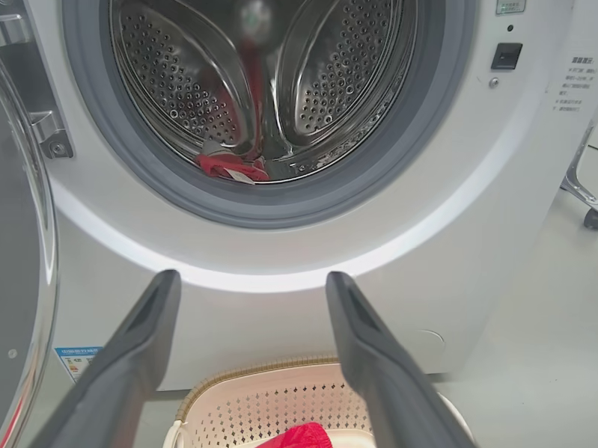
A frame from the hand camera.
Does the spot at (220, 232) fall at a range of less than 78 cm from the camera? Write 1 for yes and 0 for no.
1
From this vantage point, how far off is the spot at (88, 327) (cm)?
42.2 cm or so.
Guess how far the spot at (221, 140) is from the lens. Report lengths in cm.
I'd say 37.1 cm.
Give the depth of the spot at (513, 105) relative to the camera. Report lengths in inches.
Its depth is about 13.0 in.
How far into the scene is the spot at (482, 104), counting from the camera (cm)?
33.0 cm, roughly.
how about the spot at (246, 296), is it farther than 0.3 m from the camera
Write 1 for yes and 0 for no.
1
